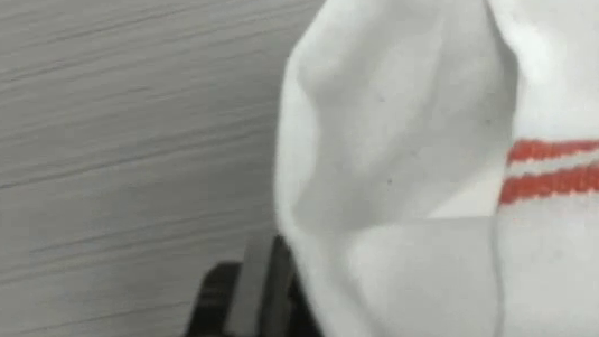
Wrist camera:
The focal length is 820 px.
Input: What is the distance between the spot at column 239, row 96 and the spot at column 100, row 53, measured point to point (cm)? Digits only.
Output: 5.2
Input: Give the depth of the spot at column 100, row 53 relative to the camera. (Unit: cm) Digits only.
Output: 29.3
Input: Quick one: how much further out is the spot at column 235, row 73 than the spot at column 288, row 246 (cm)? Digits only.
Output: 13.3
Input: Distance of the spot at column 166, row 156 from the lens (cm)? Digits only.
Output: 29.3
Input: From this vantage point, how far off is the spot at column 220, row 18 (cm)? Digits only.
Output: 28.4
Input: depth of the spot at column 239, row 96
(Unit: cm) Digits only.
Output: 28.6
